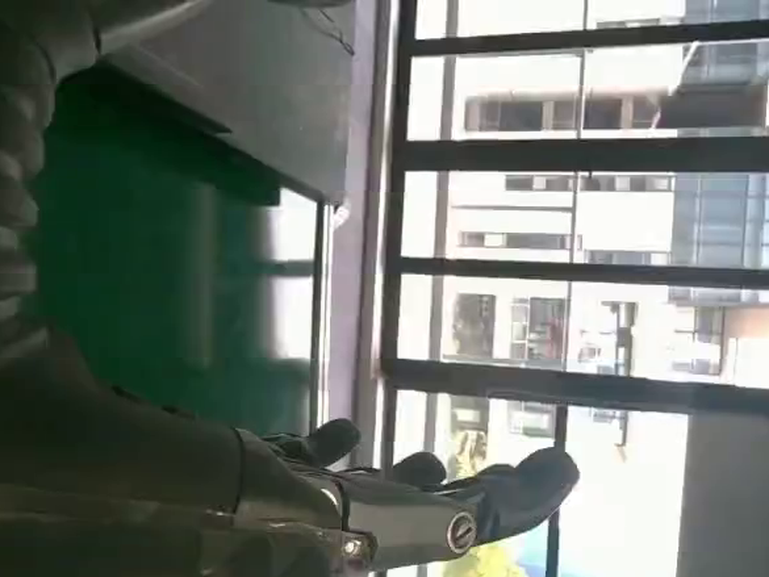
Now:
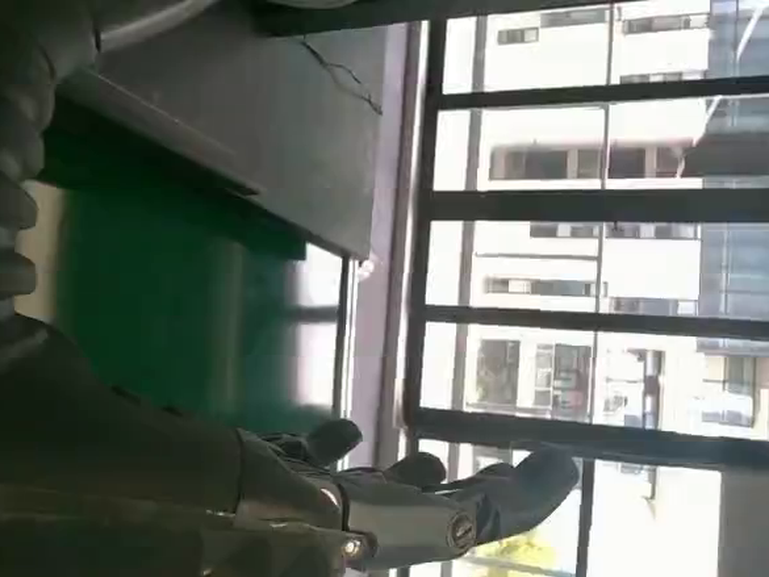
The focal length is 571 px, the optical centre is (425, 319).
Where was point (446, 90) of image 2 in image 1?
[419, 34]
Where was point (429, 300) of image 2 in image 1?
[404, 252]
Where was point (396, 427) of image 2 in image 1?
[374, 378]
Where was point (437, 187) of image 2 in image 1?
[411, 136]
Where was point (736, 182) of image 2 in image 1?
[710, 132]
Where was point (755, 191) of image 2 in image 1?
[728, 140]
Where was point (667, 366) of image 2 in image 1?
[639, 317]
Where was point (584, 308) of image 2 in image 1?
[559, 259]
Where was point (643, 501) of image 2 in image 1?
[614, 448]
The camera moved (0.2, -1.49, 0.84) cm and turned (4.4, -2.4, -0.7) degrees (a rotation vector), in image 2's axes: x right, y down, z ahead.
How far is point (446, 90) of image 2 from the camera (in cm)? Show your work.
In image 1: (419, 34)
Lens distortion: small
With the camera's turn undone = (419, 34) rotated by (-4.4, 2.4, 0.7) degrees = (446, 87)
Parallax in y = 87 − 90 = -3 px, too small to triangulate
Estimated depth ≈ 264.0 cm
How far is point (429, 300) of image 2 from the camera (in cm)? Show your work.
In image 1: (404, 252)
Lens distortion: small
With the camera's turn undone = (404, 252) rotated by (-4.4, 2.4, 0.7) degrees = (429, 296)
Parallax in y = 296 − 300 = -4 px, too small to triangulate
Estimated depth ≈ 260.4 cm
